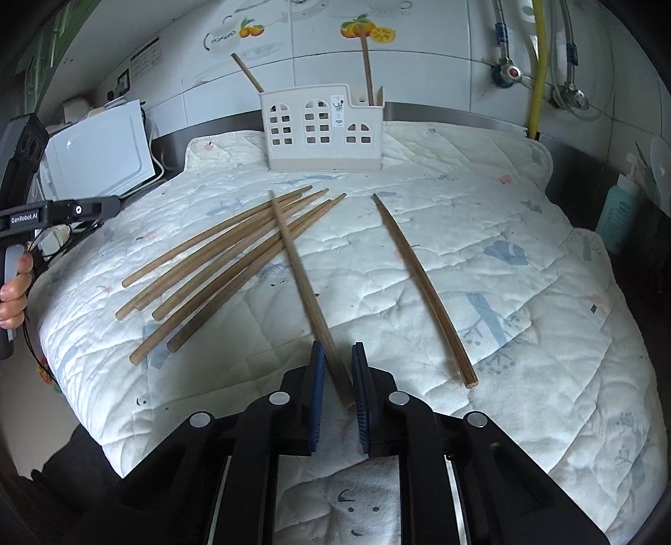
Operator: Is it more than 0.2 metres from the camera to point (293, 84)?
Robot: yes
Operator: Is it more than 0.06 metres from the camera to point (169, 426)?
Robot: yes
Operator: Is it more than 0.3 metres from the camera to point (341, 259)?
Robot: no
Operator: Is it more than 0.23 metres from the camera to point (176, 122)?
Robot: yes
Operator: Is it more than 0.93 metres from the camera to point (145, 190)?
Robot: no
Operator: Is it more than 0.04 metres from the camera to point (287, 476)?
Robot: yes
